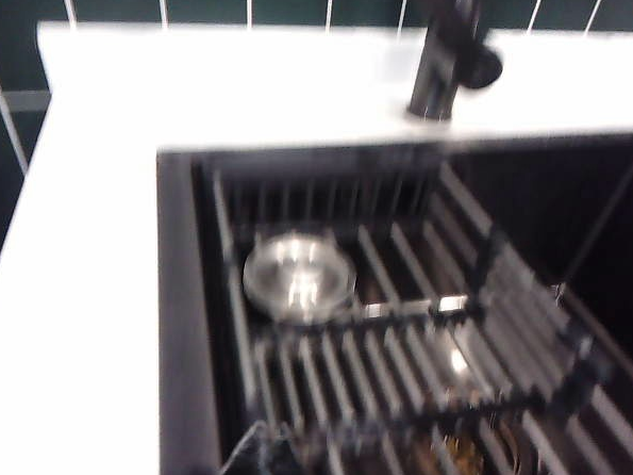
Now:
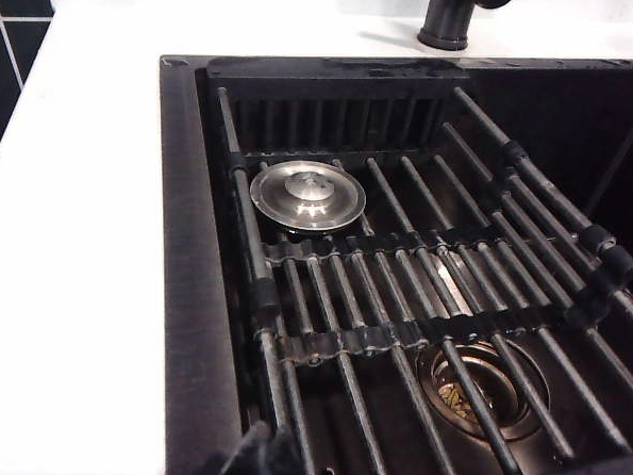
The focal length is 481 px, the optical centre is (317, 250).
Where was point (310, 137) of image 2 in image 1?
[302, 212]
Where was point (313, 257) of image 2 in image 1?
[304, 339]
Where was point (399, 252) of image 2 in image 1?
[388, 331]
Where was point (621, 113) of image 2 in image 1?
[604, 179]
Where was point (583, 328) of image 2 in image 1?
[564, 417]
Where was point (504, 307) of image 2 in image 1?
[489, 390]
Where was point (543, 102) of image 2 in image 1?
[527, 172]
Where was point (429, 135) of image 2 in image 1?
[417, 206]
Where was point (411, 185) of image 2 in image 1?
[400, 256]
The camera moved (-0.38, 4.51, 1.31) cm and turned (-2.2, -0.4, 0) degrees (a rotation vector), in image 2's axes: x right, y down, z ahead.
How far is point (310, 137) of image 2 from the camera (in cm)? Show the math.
Match in image 1: (302, 212)
Lens distortion: small
Corrected for the turn = (302, 212) rotated by (2.2, 0.4, 0) degrees = (305, 193)
Parallax in y = 193 - 137 = 56 px
Pixels from centre = 193 - 250 = -57 px
Depth = (focal length * move down - pixels from centre * move ahead) / parallax = (481 * 4.51 - (-57) * 1.31) / 56 = (2169.31 - (-74.67)) / 56 = 2243.98 / 56 = 40.1 cm
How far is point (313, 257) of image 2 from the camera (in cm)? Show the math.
Match in image 1: (304, 339)
Lens distortion: small
Corrected for the turn = (304, 339) rotated by (2.2, 0.4, 0) degrees = (307, 320)
Parallax in y = 320 - 257 = 63 px
Pixels from centre = 320 - 250 = 70 px
Depth = (focal length * move down - pixels from centre * move ahead) / parallax = (481 * 4.51 - 70 * 1.31) / 63 = (2169.31 - 91.7) / 63 = 2077.61 / 63 = 33.0 cm
